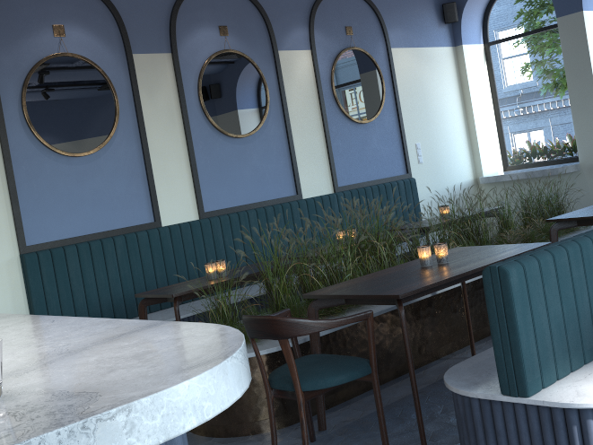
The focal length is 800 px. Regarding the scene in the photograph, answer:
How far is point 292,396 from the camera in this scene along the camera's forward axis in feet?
12.4

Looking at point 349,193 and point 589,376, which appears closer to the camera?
point 589,376

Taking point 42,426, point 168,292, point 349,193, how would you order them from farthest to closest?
1. point 349,193
2. point 168,292
3. point 42,426

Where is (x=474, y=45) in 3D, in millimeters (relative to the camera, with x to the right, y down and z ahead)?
(2278, -2276, 10191)

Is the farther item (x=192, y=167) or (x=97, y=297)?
(x=192, y=167)

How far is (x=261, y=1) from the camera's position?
26.0 ft

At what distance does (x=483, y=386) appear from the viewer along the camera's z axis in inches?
127

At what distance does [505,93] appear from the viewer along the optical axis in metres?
10.3

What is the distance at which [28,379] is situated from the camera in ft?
5.10

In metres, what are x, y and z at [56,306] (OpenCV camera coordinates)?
(-1.86, 0.65, 6.17)

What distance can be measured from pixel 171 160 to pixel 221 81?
975mm

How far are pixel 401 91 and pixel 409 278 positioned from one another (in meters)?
5.36

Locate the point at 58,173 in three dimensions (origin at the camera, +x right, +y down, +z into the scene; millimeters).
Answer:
(-1907, -393, 6332)

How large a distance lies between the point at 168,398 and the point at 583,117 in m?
8.60

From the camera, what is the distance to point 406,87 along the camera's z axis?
9.39 metres

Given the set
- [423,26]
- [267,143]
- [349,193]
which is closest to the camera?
[267,143]

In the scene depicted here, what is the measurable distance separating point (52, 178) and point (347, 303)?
10.0 ft

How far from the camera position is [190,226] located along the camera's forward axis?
279 inches

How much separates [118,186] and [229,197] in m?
1.18

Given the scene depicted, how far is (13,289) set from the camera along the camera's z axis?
19.8ft

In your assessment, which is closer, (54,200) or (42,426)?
(42,426)

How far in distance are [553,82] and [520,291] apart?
292 inches

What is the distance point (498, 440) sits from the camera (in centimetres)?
314
